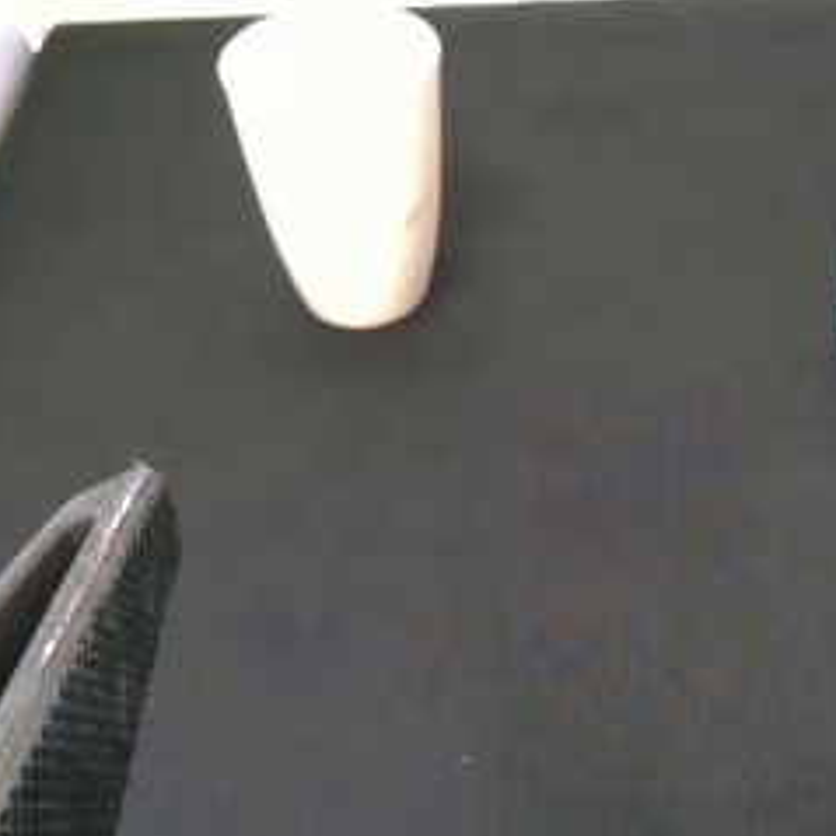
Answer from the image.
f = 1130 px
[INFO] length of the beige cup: 116 mm
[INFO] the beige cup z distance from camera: 427 mm
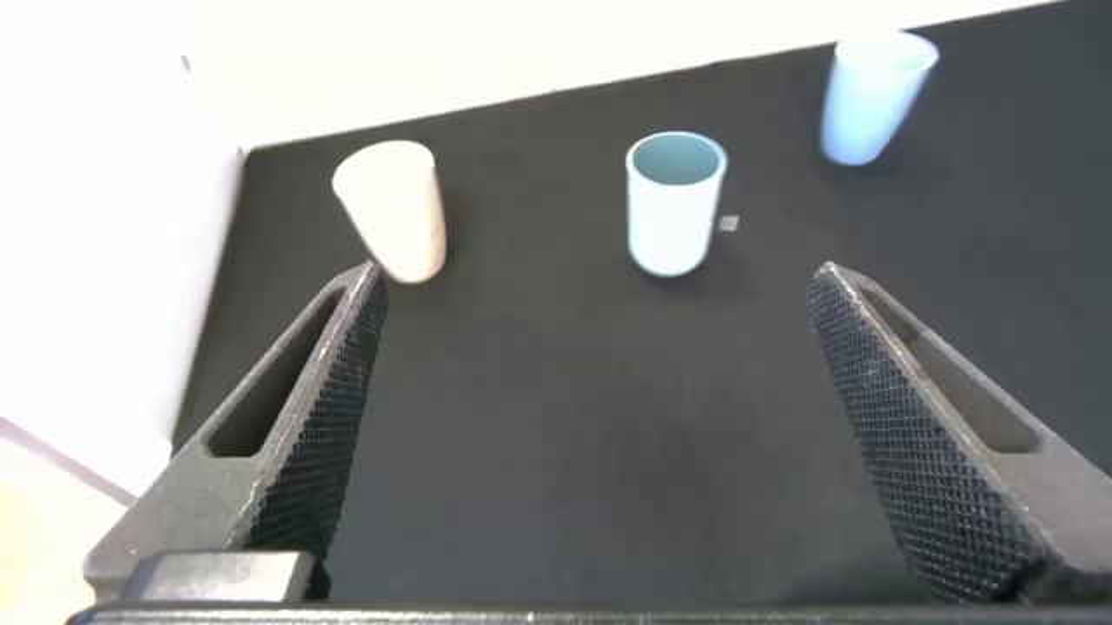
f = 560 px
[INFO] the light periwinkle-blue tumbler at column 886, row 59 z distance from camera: 500 mm
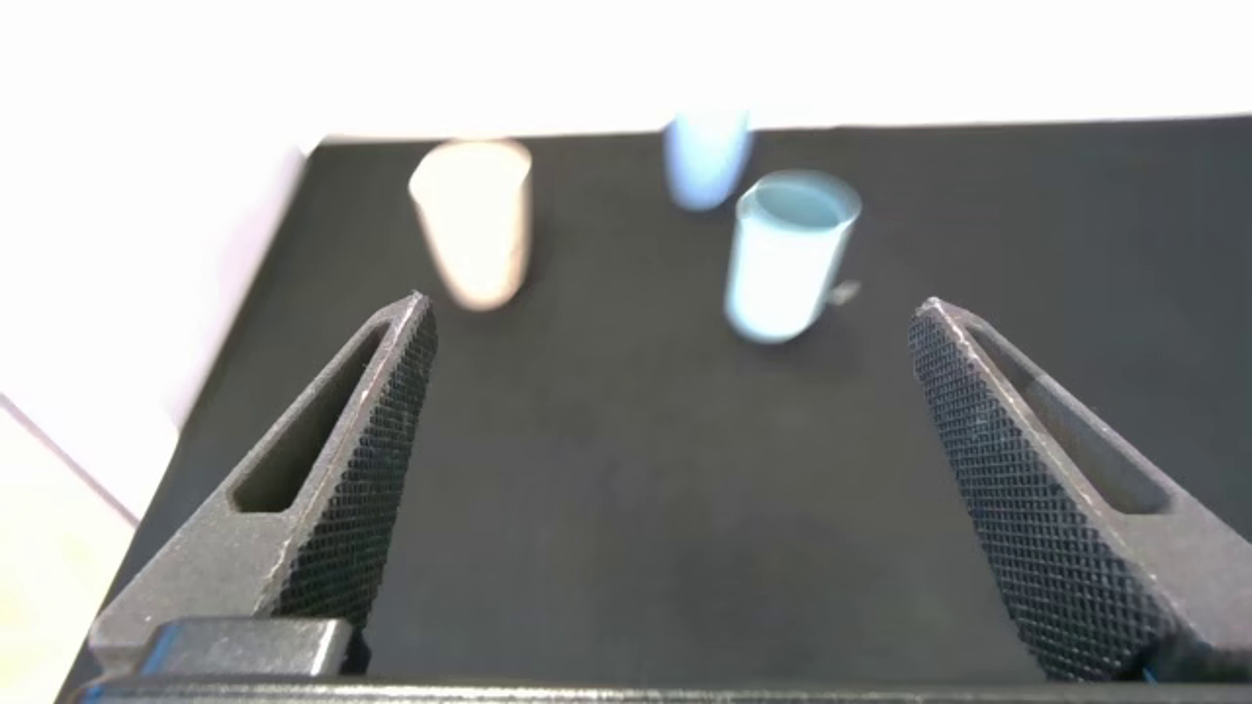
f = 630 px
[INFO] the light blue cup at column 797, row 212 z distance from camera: 457 mm
